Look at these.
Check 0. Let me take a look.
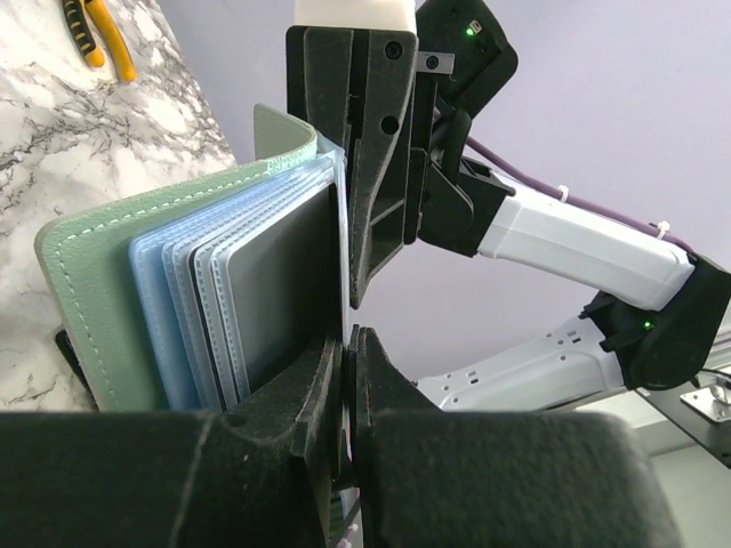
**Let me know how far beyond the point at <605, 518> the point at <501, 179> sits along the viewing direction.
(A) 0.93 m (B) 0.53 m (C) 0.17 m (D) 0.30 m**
D

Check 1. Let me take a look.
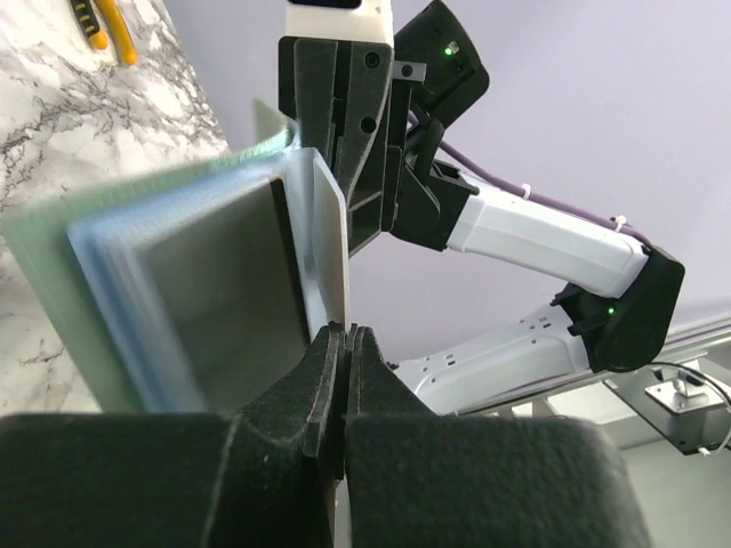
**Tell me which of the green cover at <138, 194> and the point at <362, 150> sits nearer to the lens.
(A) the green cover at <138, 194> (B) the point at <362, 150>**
A

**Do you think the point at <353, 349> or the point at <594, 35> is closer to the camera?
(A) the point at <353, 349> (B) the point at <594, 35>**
A

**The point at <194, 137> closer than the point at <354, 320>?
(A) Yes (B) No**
A

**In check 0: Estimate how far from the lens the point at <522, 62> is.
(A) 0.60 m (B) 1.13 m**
A

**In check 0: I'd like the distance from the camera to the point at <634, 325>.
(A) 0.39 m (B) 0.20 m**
A

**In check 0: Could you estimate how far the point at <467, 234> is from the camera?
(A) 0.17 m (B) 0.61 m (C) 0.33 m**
C

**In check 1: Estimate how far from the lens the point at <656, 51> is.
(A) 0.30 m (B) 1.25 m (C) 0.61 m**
C

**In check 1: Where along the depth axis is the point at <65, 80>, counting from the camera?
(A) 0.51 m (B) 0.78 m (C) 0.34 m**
C

